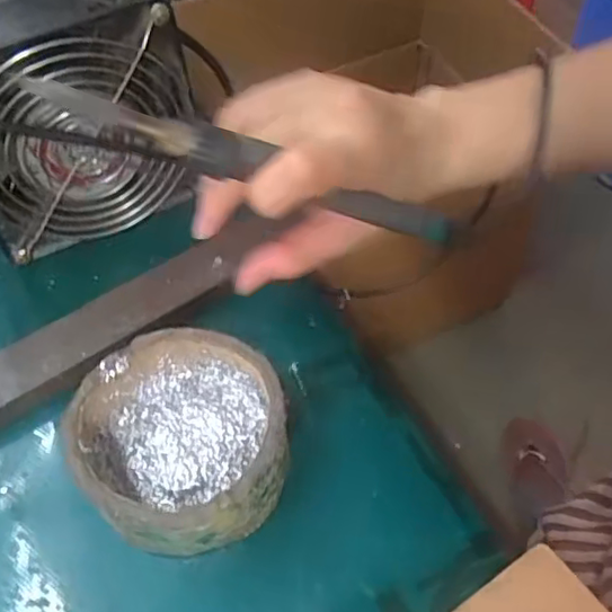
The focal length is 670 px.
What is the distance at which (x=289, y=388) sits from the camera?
326 millimetres

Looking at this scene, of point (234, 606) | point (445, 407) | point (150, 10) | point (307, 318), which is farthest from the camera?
point (445, 407)

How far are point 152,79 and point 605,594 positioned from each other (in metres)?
0.37

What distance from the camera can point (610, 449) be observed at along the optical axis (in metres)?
1.06

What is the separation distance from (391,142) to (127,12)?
0.13m

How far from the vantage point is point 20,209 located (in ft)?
1.14

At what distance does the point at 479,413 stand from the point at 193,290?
0.82 m

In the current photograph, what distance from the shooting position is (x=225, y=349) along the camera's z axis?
0.957 feet

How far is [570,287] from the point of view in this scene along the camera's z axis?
1144 millimetres

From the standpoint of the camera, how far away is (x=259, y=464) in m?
0.26

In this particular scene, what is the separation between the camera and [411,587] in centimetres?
26.8

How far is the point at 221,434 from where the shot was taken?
0.965 feet

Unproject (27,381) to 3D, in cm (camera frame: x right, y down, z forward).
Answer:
(-13.1, 3.6, 31.4)

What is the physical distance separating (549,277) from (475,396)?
0.800 ft

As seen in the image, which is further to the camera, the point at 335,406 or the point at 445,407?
the point at 445,407

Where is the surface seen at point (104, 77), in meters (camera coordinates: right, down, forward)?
(-0.093, -0.105, 0.318)

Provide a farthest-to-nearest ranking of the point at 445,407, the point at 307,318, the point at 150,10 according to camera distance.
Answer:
the point at 445,407, the point at 307,318, the point at 150,10

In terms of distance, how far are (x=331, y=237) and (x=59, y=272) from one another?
0.16 metres

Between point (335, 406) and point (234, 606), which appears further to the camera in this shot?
point (335, 406)

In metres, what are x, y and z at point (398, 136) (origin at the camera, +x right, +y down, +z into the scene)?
(0.041, -0.074, 0.301)

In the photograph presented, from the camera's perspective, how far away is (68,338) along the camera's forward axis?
1.076 ft

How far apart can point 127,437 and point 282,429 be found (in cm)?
8.0
